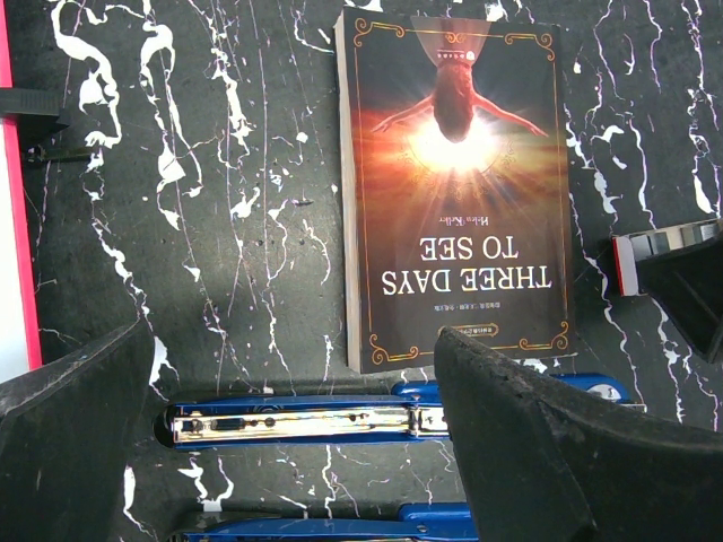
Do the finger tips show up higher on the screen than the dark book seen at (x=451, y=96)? no
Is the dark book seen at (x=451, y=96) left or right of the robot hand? right
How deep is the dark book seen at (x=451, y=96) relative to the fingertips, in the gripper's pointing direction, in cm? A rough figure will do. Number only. 19
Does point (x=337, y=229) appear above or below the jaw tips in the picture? above
